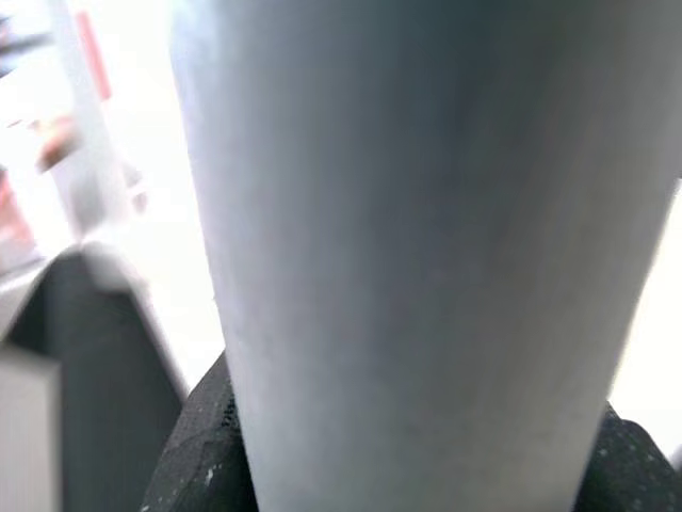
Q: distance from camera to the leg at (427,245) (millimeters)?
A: Its depth is about 42mm.
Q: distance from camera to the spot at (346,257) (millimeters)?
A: Its depth is about 44mm.
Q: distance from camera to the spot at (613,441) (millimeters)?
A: Its depth is about 64mm.
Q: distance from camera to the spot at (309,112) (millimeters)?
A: Its depth is about 40mm.
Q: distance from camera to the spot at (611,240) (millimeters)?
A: Its depth is about 45mm.
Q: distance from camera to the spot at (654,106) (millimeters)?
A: Its depth is about 39mm.
